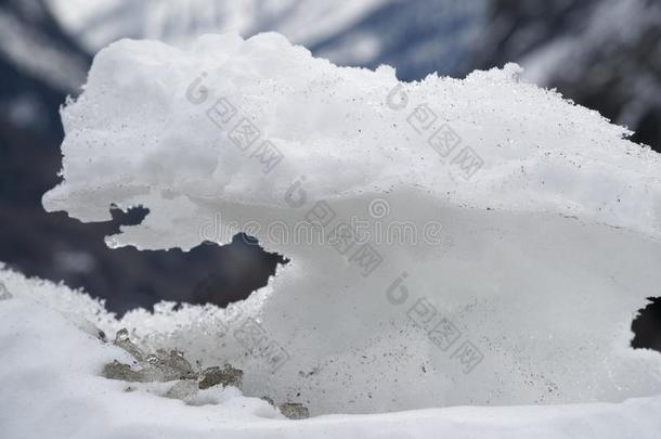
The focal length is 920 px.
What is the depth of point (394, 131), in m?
0.703
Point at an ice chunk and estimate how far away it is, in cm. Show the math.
Location: (221, 377)
Endpoints: (201, 378), (243, 374)
Apparent span = sqrt((243 - 201)**2 + (378 - 374)**2) = 42 px
True span ~ 3.2 cm
Distance from the camera = focal length * true span / apparent span = 920 * 3.2 / 42 = 70.1 cm
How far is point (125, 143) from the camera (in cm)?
73.4
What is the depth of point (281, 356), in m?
0.785
